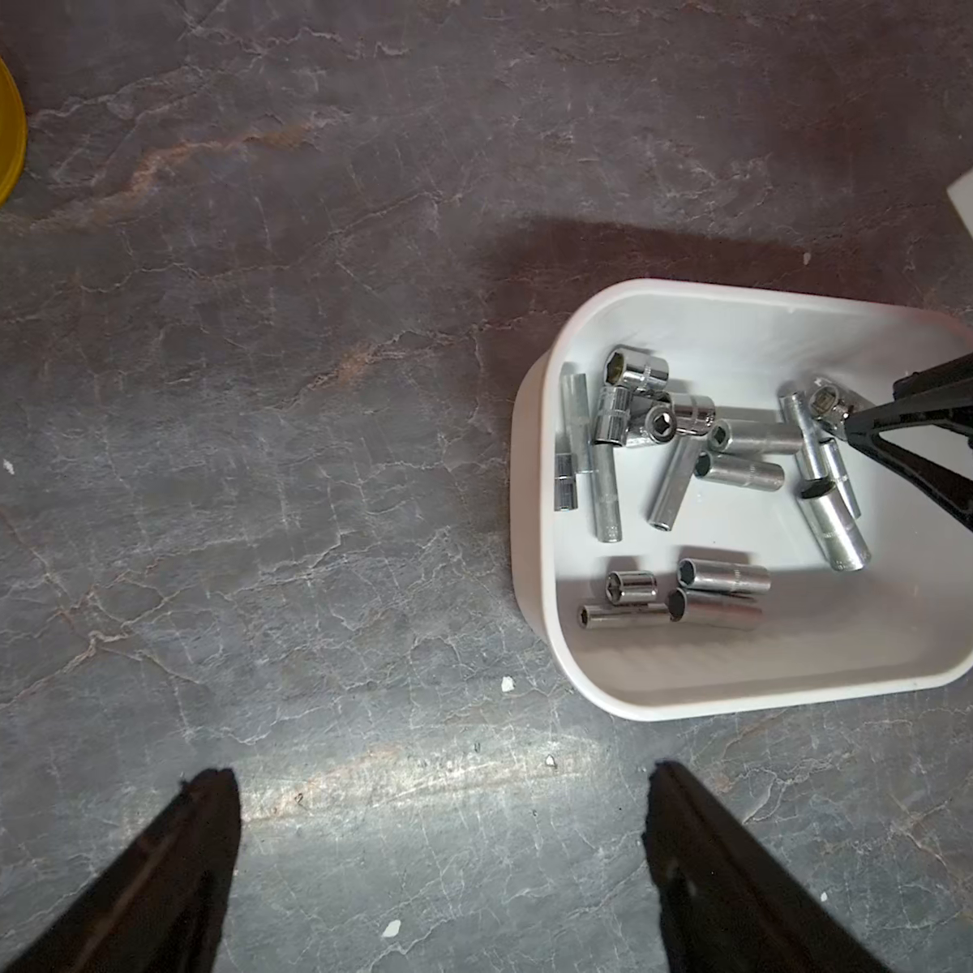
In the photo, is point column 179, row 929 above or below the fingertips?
In the photo, point column 179, row 929 is below the fingertips.
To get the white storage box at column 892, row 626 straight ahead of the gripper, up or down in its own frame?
Shift down.
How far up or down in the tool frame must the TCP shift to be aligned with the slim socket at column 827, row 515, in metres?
Move the gripper 0.064 metres down.
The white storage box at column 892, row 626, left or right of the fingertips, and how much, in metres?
Close to 0.246 metres to the right.
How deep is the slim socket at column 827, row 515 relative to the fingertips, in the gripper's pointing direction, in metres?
0.200 metres from the fingertips.
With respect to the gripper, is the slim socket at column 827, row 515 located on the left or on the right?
Pretty sure it's right.
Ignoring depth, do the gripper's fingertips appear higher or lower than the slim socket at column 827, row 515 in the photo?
The gripper's fingertips are lower in the photo.
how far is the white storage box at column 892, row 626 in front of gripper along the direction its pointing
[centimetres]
I'd say 17.0 centimetres.
